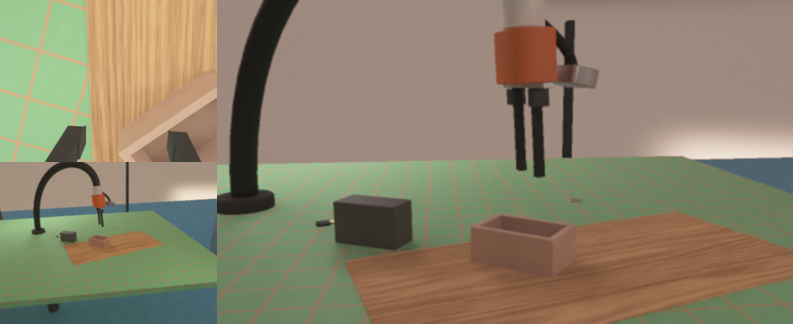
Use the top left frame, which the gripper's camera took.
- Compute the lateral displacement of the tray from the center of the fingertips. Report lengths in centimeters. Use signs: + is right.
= 7.8
